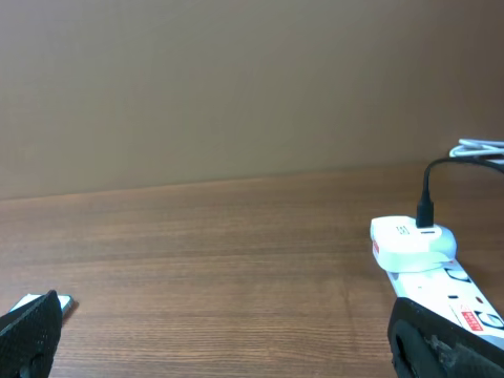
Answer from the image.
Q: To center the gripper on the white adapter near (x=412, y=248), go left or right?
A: right
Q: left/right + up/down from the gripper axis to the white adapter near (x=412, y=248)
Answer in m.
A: right 0.168 m; down 0.107 m
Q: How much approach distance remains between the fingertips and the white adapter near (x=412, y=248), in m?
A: 0.187 m
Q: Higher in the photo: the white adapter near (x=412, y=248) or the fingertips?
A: the white adapter near (x=412, y=248)
